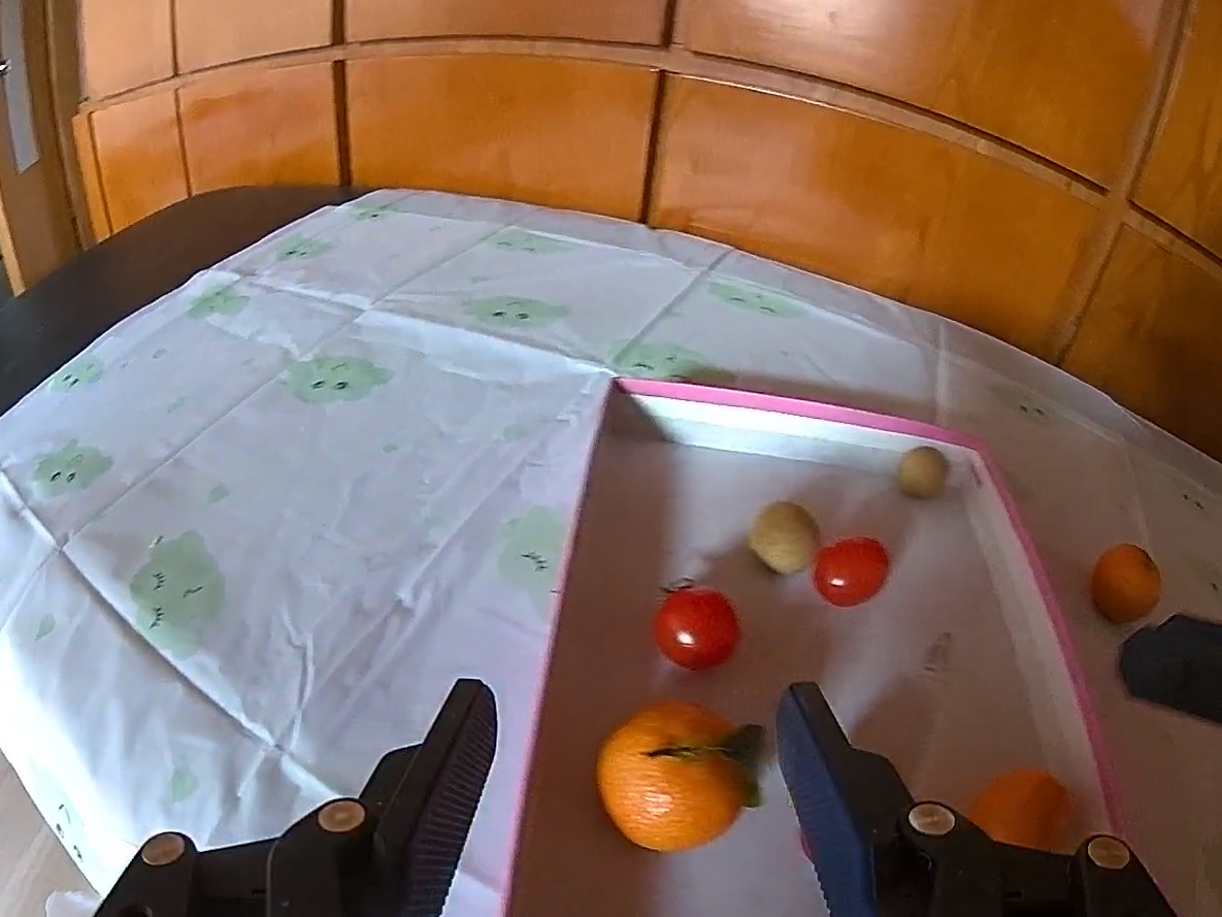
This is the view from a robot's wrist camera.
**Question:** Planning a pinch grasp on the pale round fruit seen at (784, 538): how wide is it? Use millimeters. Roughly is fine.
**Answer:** 26 mm

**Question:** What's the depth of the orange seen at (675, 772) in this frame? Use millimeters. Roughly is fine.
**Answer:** 149 mm

